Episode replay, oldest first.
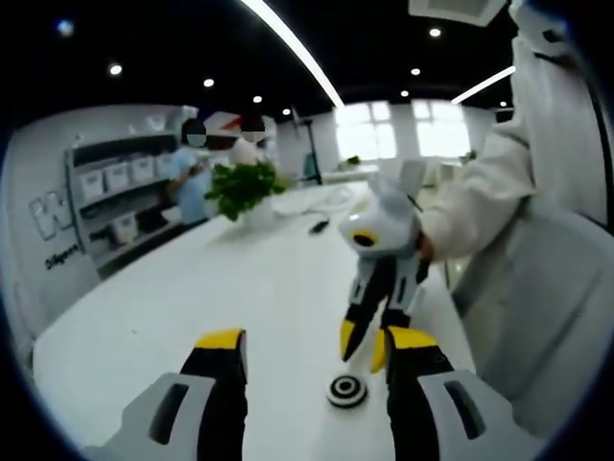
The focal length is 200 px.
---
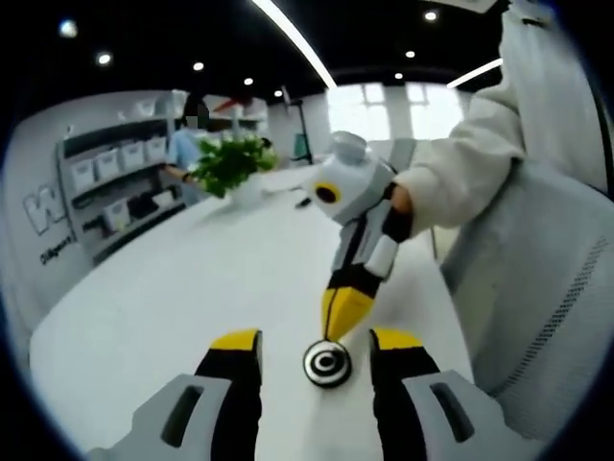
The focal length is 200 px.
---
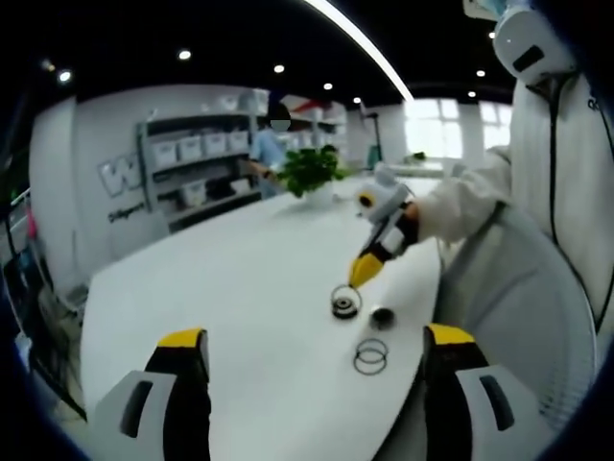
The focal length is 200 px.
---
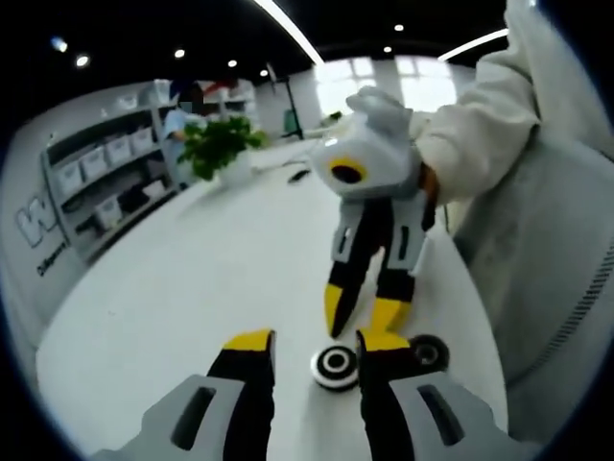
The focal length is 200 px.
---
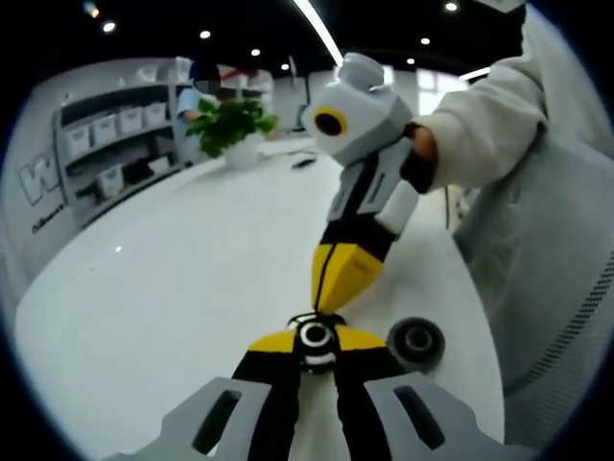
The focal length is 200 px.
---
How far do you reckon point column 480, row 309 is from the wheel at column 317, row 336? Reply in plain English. It comes to 0.5 ft.
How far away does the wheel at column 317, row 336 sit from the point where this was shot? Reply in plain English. Maybe 0.4 ft.
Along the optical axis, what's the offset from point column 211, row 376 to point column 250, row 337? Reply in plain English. Around 0.1 ft, I think.
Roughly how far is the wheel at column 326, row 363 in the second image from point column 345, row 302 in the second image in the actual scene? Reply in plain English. Looks like 0.2 ft.
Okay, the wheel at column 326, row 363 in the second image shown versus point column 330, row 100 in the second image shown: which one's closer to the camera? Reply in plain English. It looks like the wheel at column 326, row 363 in the second image shown is nearer.
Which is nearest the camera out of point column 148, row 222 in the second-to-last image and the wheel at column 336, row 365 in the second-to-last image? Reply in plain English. The wheel at column 336, row 365 in the second-to-last image is closer to the camera.
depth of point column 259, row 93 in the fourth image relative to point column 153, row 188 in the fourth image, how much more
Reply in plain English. By about 6.9 ft.
